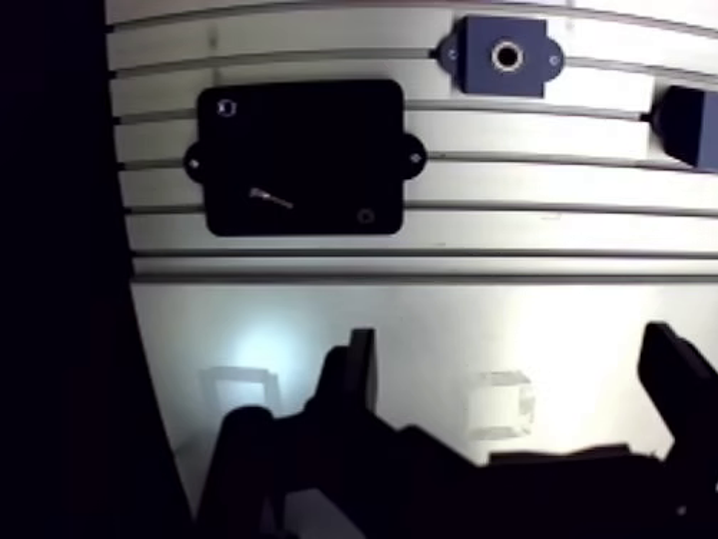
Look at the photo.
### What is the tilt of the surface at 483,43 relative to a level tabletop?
approximately 1 degree

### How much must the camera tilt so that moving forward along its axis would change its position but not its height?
approximately 70 degrees

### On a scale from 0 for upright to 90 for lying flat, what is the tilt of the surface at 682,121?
approximately 6 degrees

